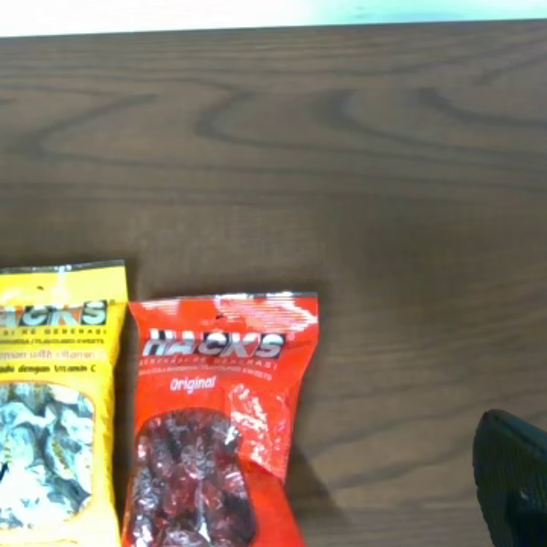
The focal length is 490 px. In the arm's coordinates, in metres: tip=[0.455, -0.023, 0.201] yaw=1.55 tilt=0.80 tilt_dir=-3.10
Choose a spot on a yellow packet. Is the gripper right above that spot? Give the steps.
Yellow packet: at (34, 318)
Where the gripper would land: (246, 460)
Error right in the picture ≈ -0.129 m
Error up in the picture ≈ 0.079 m
Picture right, in the arm's axes = (cos(yaw), sin(yaw)) = (cos(1.55), sin(1.55)) = (0.021, 1.000)
Picture up, in the arm's axes = (-sin(yaw), cos(yaw)) = (-1.000, 0.021)
Move = error right * picture right + error up * picture up = -0.129 * (0.021, 1.000) + 0.079 * (-1.000, 0.021) = (-0.082, -0.127) m
Goal = tip + move = (0.455, -0.023) + (-0.082, -0.127) = (0.373, -0.150) m
Distance to move = sqrt((-0.082)^2 + (-0.127)^2) = 0.151 m
Lined up (within 0.02 m)? 0.151 >= 0.02, so no
